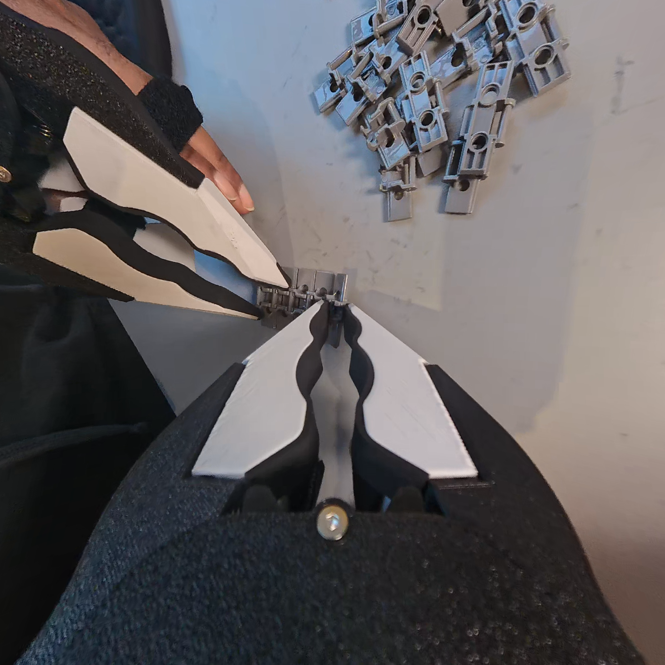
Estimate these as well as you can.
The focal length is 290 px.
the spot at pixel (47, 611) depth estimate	15.8cm
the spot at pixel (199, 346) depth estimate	21.6cm
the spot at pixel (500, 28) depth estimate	11.1cm
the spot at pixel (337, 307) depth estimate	15.2cm
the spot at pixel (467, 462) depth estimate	6.5cm
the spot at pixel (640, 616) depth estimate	11.6cm
